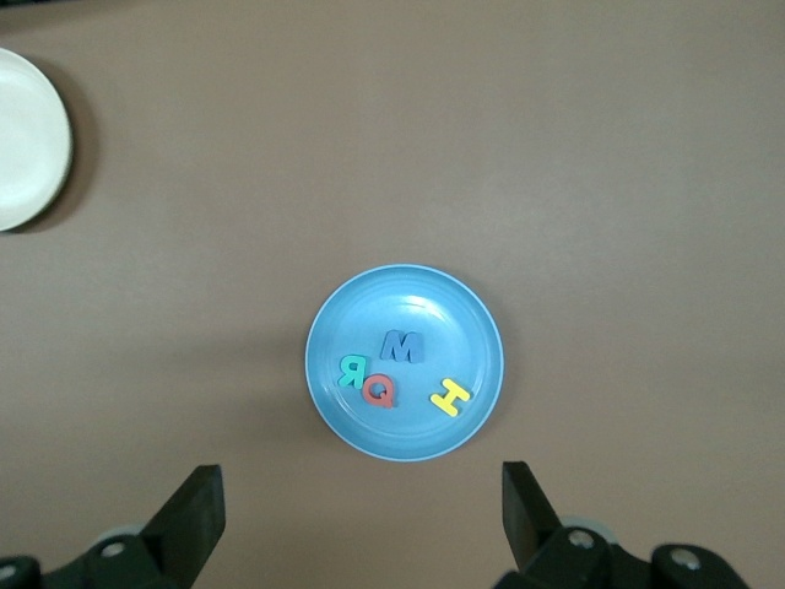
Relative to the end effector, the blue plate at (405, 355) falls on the right.
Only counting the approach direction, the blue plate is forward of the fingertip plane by thirty-two centimetres.
